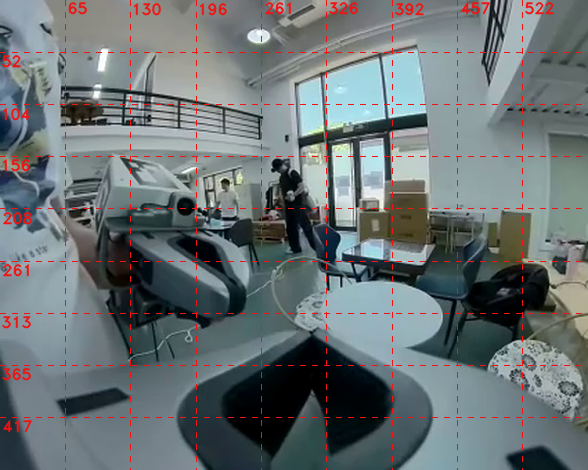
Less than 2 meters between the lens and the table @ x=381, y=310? Yes
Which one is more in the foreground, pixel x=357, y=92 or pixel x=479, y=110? In the depth comparison of pixel x=357, y=92 and pixel x=479, y=110, the closer one is pixel x=479, y=110.
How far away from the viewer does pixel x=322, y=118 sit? From the viewpoint of this photo, pixel x=322, y=118 is 5.27 meters away.
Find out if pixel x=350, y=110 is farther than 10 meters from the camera No
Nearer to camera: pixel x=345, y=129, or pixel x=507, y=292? Depth-wise, of pixel x=345, y=129 and pixel x=507, y=292, the nearer is pixel x=507, y=292.
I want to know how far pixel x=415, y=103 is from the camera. The estimated depth of pixel x=415, y=103 from the camera is 3.70 meters.
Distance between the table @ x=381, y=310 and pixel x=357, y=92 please Measured in 3D, the distance from the table @ x=381, y=310 to pixel x=357, y=92 is 5.53 meters.
